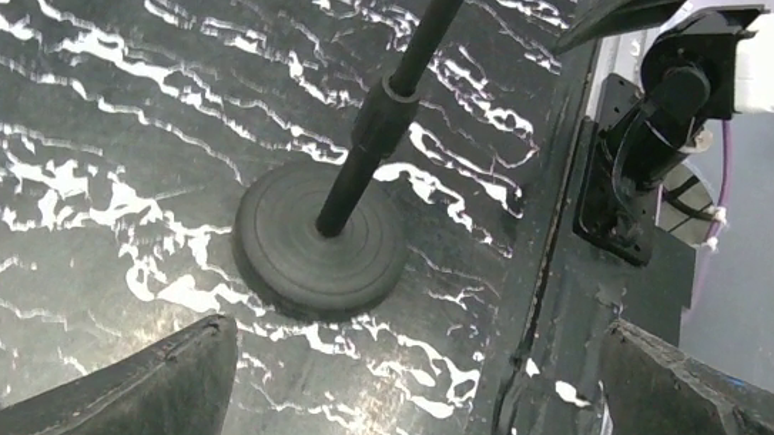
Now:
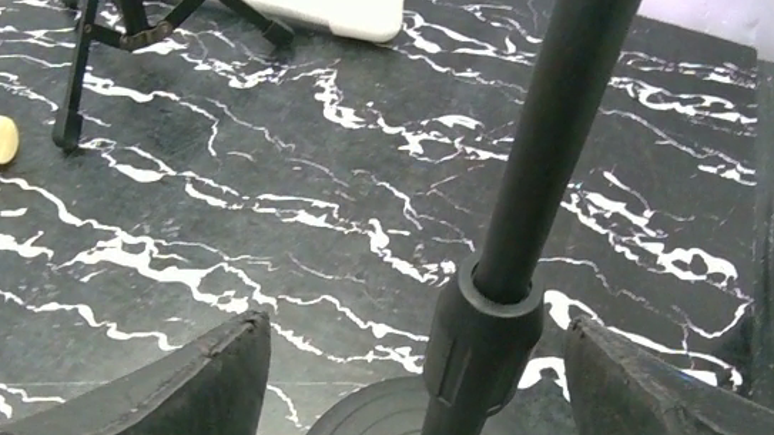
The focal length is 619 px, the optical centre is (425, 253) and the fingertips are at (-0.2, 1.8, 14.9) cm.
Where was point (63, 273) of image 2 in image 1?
[54, 56]
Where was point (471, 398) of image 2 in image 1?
[377, 146]
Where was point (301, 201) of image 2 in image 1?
[237, 31]
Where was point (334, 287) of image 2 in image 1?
[264, 98]
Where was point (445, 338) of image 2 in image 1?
[370, 113]
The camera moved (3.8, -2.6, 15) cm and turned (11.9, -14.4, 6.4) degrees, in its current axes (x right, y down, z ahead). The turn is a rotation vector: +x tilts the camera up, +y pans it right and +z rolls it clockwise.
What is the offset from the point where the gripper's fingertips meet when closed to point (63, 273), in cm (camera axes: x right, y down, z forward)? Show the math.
Same point in image 1: (54, 56)
Lens distortion: small
With the camera's turn undone = (54, 56) rotated by (-11.9, 14.4, -6.4) degrees = (240, 232)
Disparity in x = 240 - 63 = 177 px
Pixels from centre = 240 - 425 = -185 px
Depth = (focal length × move right - pixels from centre × move ahead) / disparity = (619 × 3.8 - (-185) × 15) / 177 = (2352.2 - (-2775)) / 177 = 5127.2 / 177 = 29.0 cm
Right of the camera = (x - centre x) × depth / focal length = (63 - 425) × 29.0 / 619 = -17.0 cm
Down from the camera = (y - centre y) × depth / focal length = (273 - 253) × 29.0 / 619 = 0.9 cm
Offset = (right, down, depth) - fingertips = (-17.0, 0.9, 29.0) - (-0.2, 1.8, 14.9) = (-16.8, -0.9, 14.1) cm
Between the fingers? no
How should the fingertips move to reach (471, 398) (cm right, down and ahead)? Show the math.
Same point in image 1: (377, 146)
Lens distortion: small
With the camera's turn undone = (377, 146) rotated by (-11.9, 14.4, -6.4) degrees = (529, 273)
Disparity in y = 273 - 398 = -125 px
Pixels from centre = 273 - 253 = 20 px
Depth = (focal length × move down - pixels from centre × move ahead) / disparity = (619 × (-2.6) - 20 × 15) / (-125) = (-1609.4 - 300) / (-125) = -1909.4 / (-125) = 15.3 cm
Right of the camera = (x - centre x) × depth / focal length = (471 - 425) × 15.3 / 619 = 1.1 cm
Down from the camera = (y - centre y) × depth / focal length = (398 - 253) × 15.3 / 619 = 3.6 cm
Offset = (right, down, depth) - fingertips = (1.1, 3.6, 15.3) - (-0.2, 1.8, 14.9) = (1.3, 1.8, 0.4) cm
Between the fingers? maybe
